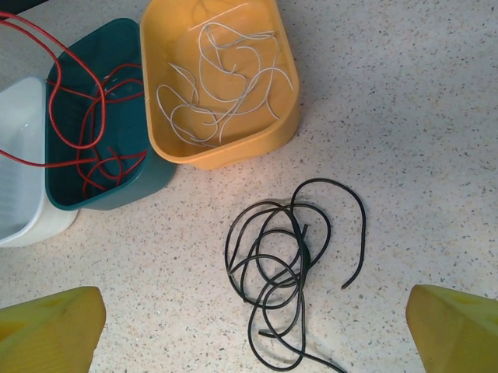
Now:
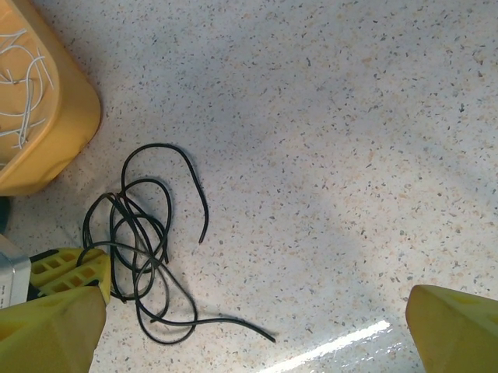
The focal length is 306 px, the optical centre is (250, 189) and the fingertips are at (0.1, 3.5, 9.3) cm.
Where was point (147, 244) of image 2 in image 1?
[289, 263]
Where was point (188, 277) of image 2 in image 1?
[314, 310]
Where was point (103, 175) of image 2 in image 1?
[271, 183]
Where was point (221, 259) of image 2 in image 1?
[354, 312]
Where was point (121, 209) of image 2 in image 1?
[280, 222]
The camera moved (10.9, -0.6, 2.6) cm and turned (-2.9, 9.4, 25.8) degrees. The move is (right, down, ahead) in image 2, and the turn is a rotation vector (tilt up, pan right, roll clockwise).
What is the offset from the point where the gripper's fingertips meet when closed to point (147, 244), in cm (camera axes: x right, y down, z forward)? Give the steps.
Match in image 1: (289, 263)
Lens distortion: small
Without the rotation = (289, 263) rotated by (2.9, -9.4, -25.8) degrees = (264, 234)
Parallax in x = 264 - 147 = 117 px
Pixels from centre = 264 - 250 = 14 px
Depth = (focal length * move right - pixels from centre * move ahead) / parallax = (306 * 10.9 - 14 * 2.6) / 117 = (3335.4 - 36.4) / 117 = 3299 / 117 = 28.2 cm
Right of the camera = (x - centre x) * depth / focal length = (147 - 250) * 28.2 / 306 = -9.5 cm
Down from the camera = (y - centre y) * depth / focal length = (244 - 189) * 28.2 / 306 = 5.1 cm
From the fingertips = (right, down, depth) - fingertips = (-9.5, 5.1, 28.2) - (0.1, 3.5, 9.3) = (-9.6, 1.6, 18.9) cm
Between the fingers? no
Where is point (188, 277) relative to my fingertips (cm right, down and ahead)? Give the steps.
Match in image 1: (314, 310)
Lens distortion: small
Without the rotation = (314, 310) rotated by (2.9, -9.4, -25.8) degrees = (304, 262)
Parallax in x = 304 - 188 = 116 px
Pixels from centre = 304 - 250 = 54 px
Depth = (focal length * move right - pixels from centre * move ahead) / parallax = (306 * 10.9 - 54 * 2.6) / 116 = (3335.4 - 140.4) / 116 = 3195 / 116 = 27.5 cm
Right of the camera = (x - centre x) * depth / focal length = (188 - 250) * 27.5 / 306 = -5.6 cm
Down from the camera = (y - centre y) * depth / focal length = (277 - 189) * 27.5 / 306 = 7.9 cm
From the fingertips = (right, down, depth) - fingertips = (-5.6, 7.9, 27.5) - (0.1, 3.5, 9.3) = (-5.7, 4.4, 18.2) cm
Between the fingers? no
